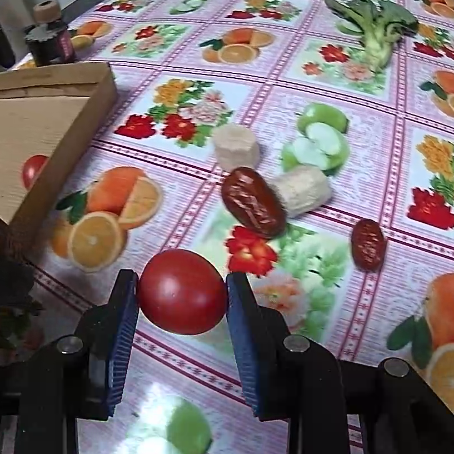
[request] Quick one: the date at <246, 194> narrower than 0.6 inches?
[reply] No
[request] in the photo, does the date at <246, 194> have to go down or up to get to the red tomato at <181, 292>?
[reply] down
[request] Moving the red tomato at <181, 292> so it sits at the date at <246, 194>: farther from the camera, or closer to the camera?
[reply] farther
